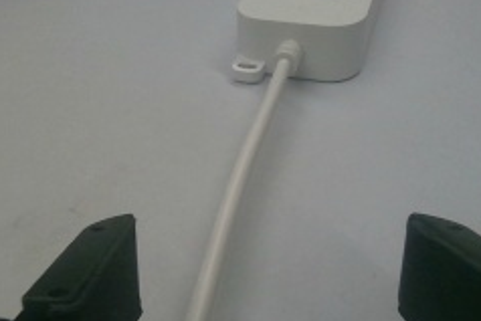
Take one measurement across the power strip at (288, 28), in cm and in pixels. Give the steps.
Real size: about 6.4 cm
Edges: (239, 28), (370, 28)
Size in pixels = 370 - 239 = 131 px
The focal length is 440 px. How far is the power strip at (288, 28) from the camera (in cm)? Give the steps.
Depth = focal length * real size / size in pixels = 440 * 6.4 / 131 = 21.5 cm
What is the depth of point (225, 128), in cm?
20.9
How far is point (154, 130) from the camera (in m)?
0.213
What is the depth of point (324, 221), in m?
0.168
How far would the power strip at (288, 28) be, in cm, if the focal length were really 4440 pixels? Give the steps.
Depth = focal length * real size / size in pixels = 4440 * 6.4 / 131 = 216.9 cm
